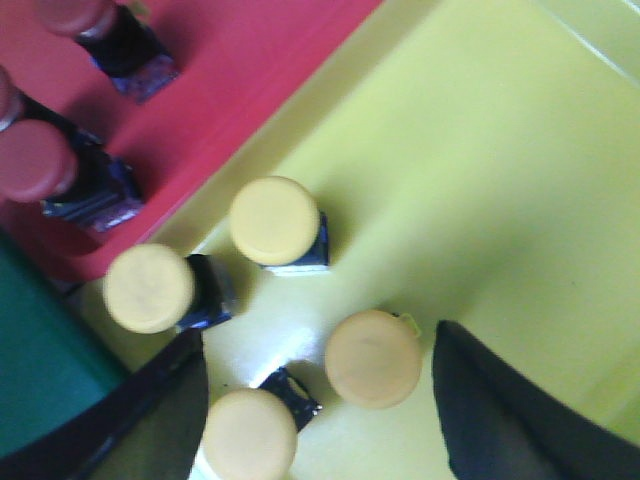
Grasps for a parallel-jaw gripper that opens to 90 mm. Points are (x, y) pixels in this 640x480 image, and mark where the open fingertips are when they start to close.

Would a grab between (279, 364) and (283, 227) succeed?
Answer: No

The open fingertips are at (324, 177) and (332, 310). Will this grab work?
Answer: No

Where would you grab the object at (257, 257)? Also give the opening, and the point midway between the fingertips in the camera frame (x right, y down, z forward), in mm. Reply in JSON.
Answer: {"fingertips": [[242, 278], [327, 184]], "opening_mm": 61, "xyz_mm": [-15, 1, 234]}

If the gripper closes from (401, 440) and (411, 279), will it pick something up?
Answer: Yes

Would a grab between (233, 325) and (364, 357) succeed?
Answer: No

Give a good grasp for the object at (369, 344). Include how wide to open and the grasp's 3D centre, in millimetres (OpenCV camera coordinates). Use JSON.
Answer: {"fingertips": [[303, 349], [442, 358]], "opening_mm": 58, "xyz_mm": [23, 53, 208]}

